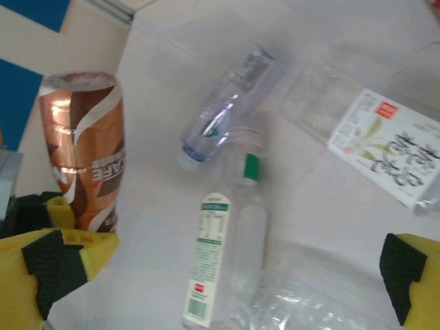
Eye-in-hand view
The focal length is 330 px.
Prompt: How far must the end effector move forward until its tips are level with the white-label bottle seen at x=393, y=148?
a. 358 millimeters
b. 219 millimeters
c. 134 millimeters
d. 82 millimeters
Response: c

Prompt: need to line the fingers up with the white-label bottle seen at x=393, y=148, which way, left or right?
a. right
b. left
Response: a

